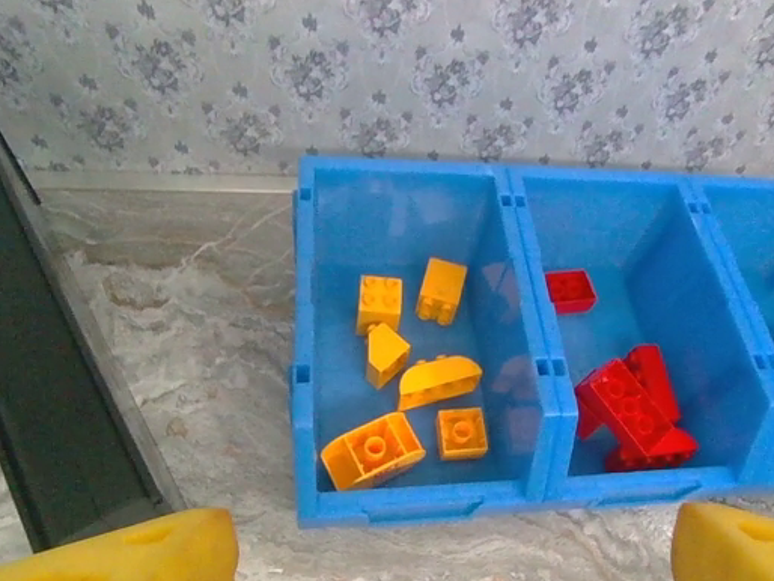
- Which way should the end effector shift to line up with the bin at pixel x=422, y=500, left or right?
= left
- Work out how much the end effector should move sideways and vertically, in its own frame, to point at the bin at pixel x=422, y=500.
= 0.7 inches left, 7.3 inches down.
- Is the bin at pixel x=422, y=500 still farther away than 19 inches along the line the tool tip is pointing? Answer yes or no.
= No.
